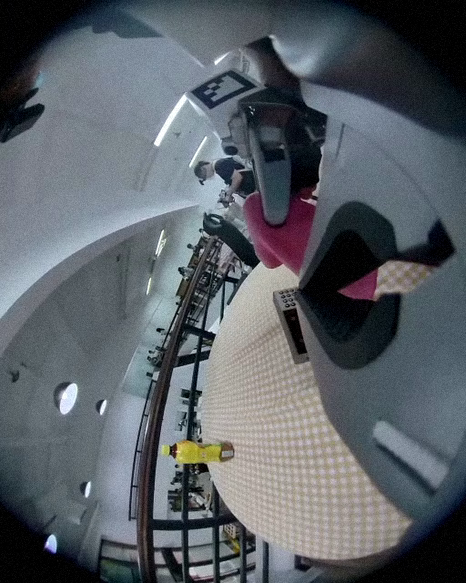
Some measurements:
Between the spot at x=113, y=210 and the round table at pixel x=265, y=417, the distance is 3.16 m.
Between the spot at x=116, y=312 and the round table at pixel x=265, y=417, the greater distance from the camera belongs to the spot at x=116, y=312.
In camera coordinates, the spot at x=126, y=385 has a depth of 4.43 m.
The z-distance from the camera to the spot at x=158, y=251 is 6.16 m.
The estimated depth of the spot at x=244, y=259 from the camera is 1.30 m.
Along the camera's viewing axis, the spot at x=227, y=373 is 0.54 m out.
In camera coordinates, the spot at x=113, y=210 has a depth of 1.77 m.
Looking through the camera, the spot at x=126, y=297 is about 5.37 m away.
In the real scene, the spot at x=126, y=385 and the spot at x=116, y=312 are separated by 3.27 m, point to point.
